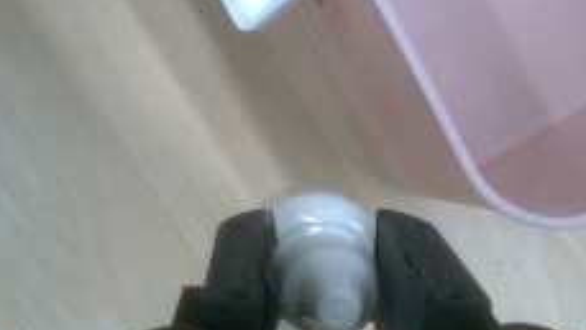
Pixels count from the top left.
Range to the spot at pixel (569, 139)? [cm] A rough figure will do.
23 cm
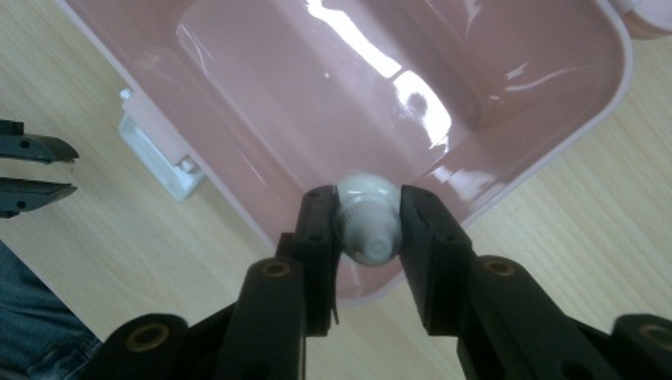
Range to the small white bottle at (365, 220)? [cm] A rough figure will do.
9 cm
